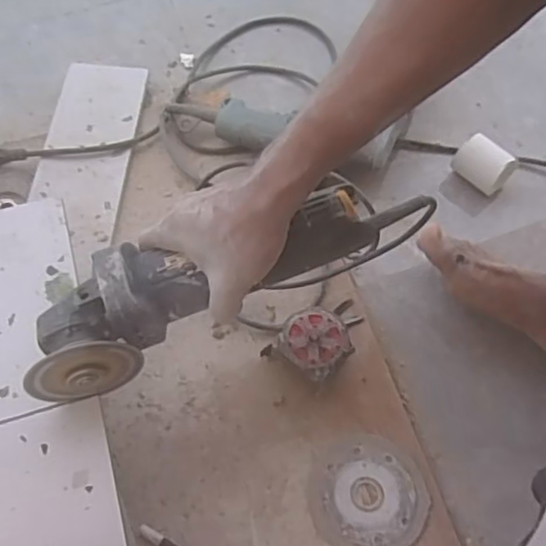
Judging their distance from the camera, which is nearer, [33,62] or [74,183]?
[74,183]

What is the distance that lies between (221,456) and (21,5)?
0.69m

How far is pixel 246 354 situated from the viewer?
605 mm

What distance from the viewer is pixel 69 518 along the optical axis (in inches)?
17.11

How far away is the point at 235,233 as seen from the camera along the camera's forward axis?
422mm

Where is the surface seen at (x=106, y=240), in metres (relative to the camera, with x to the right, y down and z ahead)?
(-0.182, -0.035, 0.656)

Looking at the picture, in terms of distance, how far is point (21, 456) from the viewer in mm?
456

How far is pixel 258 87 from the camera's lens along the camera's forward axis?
0.79 meters

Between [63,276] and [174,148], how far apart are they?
24.9 cm

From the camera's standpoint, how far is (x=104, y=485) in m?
0.45

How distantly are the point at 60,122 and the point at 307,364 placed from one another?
0.41 metres

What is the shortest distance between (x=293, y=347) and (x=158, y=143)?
305 mm

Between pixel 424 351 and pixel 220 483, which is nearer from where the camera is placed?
pixel 220 483

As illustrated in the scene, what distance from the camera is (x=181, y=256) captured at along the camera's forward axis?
0.46 meters

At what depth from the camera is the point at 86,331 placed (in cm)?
44.4

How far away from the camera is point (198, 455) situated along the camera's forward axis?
56.1 centimetres

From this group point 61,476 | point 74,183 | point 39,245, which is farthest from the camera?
point 74,183

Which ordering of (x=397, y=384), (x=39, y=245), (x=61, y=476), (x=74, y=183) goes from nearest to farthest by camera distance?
(x=61, y=476)
(x=39, y=245)
(x=397, y=384)
(x=74, y=183)

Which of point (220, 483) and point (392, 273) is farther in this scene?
point (392, 273)

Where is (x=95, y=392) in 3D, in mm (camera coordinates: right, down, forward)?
(-140, 94, 475)

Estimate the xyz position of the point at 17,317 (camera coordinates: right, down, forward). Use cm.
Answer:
(-21.7, 3.8, 50.8)

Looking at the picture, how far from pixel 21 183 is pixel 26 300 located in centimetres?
22.6

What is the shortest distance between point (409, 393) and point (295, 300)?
0.14 meters
